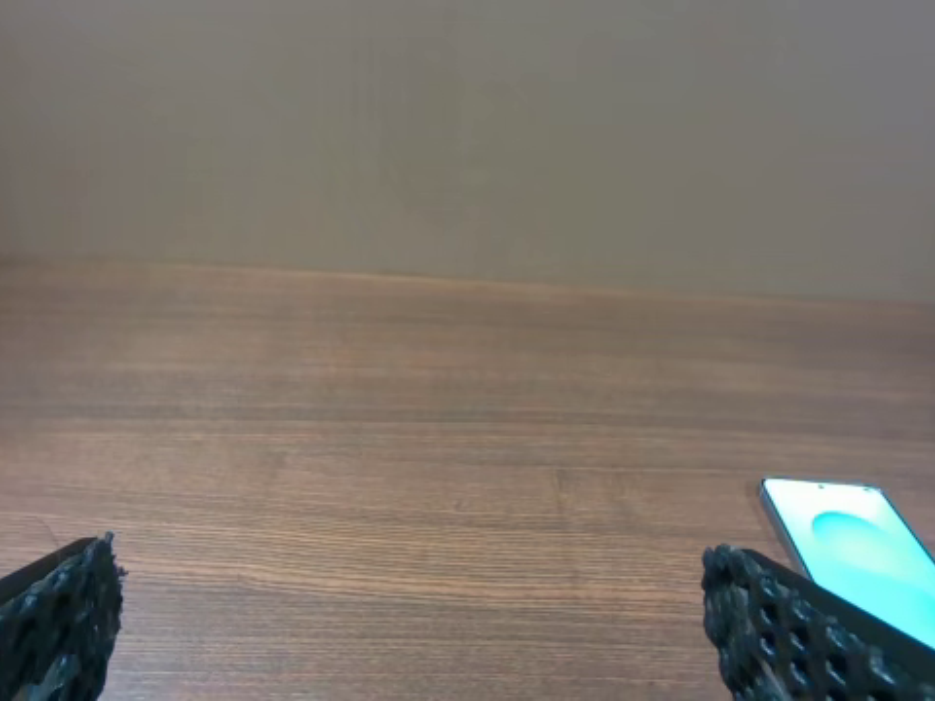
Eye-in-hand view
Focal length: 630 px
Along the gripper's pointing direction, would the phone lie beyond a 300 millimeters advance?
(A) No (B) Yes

(A) No

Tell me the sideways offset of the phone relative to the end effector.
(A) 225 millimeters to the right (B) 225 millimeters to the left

(A) 225 millimeters to the right

